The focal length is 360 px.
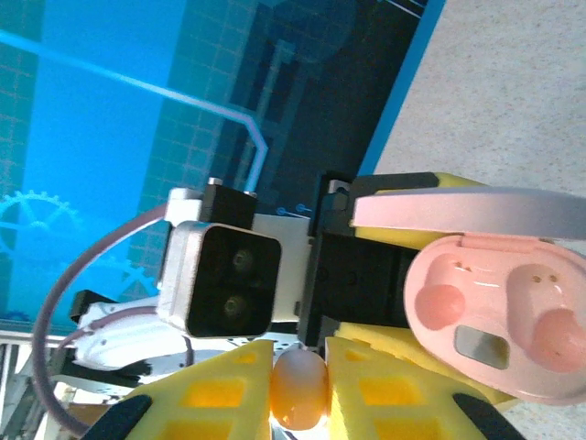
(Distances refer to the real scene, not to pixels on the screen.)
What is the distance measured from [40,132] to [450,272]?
0.704 metres

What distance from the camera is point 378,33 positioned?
68.4 cm

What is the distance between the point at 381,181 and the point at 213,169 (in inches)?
23.62

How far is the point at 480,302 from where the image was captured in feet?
0.325

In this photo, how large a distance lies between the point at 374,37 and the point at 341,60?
78 millimetres

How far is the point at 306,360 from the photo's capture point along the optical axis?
0.283ft

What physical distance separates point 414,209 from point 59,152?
2.307 ft

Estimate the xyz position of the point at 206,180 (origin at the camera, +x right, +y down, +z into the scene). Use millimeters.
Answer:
(-173, -86, 706)

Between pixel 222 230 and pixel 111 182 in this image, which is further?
pixel 111 182

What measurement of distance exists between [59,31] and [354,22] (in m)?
0.498

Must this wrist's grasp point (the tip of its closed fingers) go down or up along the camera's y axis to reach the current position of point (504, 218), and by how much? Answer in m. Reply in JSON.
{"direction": "up", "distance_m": 0.036}

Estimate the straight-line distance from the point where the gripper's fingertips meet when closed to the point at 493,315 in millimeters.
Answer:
53

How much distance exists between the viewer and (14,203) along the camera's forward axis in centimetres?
62.9

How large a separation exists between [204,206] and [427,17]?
2.291 ft

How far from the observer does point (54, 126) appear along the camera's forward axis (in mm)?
601

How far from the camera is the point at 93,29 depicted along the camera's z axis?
0.565 metres

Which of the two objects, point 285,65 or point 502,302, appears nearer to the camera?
point 502,302

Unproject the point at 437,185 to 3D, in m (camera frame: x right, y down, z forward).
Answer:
(0.049, -0.013, 0.122)

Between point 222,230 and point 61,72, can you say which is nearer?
point 222,230

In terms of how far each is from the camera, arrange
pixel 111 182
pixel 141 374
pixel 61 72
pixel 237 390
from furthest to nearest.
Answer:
pixel 111 182
pixel 61 72
pixel 141 374
pixel 237 390

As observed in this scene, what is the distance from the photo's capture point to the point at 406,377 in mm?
69

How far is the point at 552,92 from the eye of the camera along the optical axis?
1.314 ft

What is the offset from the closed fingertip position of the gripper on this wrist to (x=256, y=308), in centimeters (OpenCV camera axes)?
(-1.6, -0.1, 5.0)

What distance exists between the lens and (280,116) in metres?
0.697

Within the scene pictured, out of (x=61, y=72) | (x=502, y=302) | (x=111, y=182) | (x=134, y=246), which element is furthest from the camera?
(x=134, y=246)

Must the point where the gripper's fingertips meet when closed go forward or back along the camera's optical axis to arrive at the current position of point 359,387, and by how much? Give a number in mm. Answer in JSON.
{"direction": "back", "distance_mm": 27}

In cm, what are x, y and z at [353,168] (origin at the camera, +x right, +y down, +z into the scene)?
(12.9, -12.0, 77.8)
